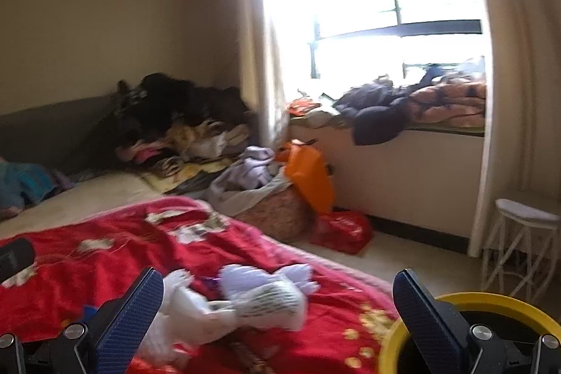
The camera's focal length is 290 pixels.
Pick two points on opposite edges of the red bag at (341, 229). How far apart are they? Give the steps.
Physical size ≈ 36.2 cm
Edges: (314, 221), (371, 239)
Apparent size = sqrt((371 - 314)^2 + (239 - 221)^2) = 60 px
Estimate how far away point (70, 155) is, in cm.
175.1
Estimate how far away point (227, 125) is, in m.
1.968
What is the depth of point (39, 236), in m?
0.614
